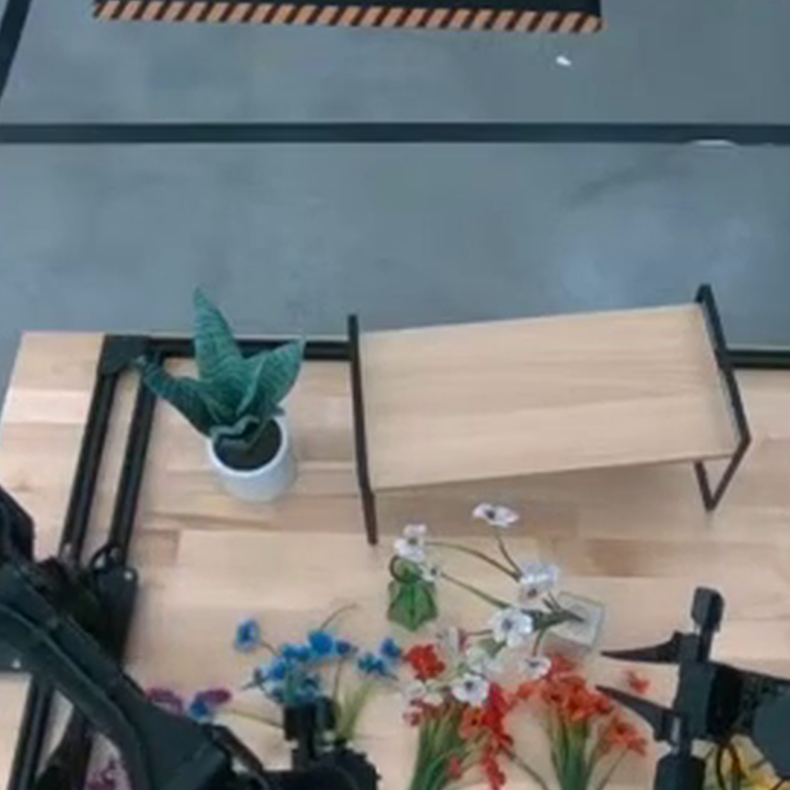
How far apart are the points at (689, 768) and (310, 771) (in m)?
0.32
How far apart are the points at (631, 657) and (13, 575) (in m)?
0.51
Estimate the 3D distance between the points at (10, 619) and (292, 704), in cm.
28.6
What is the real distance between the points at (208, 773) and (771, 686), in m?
0.46
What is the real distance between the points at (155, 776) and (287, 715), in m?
0.19
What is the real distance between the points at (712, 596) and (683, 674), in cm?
8.6
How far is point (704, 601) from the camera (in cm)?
81.0
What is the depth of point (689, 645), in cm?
81.6
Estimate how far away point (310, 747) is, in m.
0.84
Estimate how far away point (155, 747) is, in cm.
67.9
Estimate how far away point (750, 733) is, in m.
0.78
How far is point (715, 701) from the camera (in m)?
0.75
